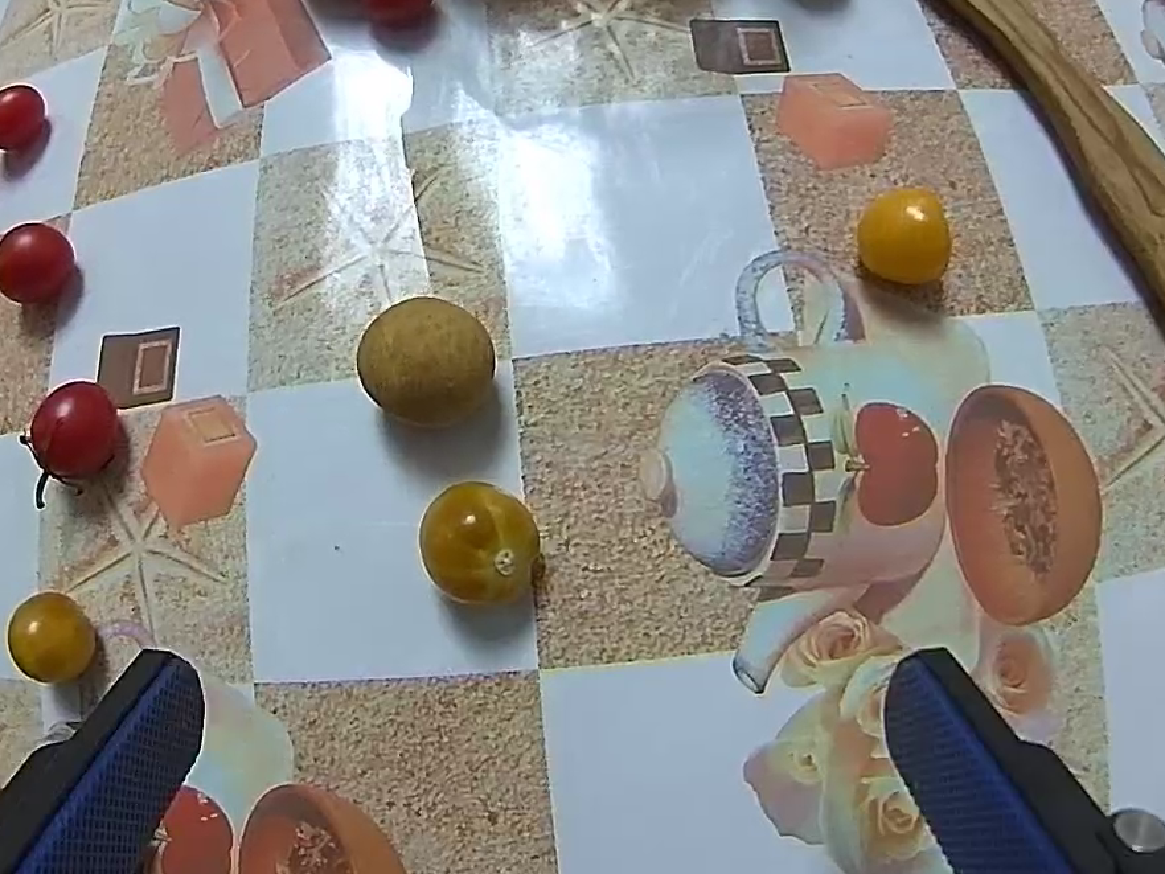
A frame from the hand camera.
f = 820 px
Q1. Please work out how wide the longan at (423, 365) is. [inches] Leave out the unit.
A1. 1.1

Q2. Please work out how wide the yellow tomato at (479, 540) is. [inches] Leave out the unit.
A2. 0.9

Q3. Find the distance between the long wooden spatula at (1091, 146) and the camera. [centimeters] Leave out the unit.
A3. 16.5

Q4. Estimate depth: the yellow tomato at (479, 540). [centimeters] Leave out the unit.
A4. 15.0

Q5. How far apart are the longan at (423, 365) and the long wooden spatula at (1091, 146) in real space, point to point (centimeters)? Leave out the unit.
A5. 17.5

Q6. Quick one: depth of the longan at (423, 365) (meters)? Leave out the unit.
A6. 0.157

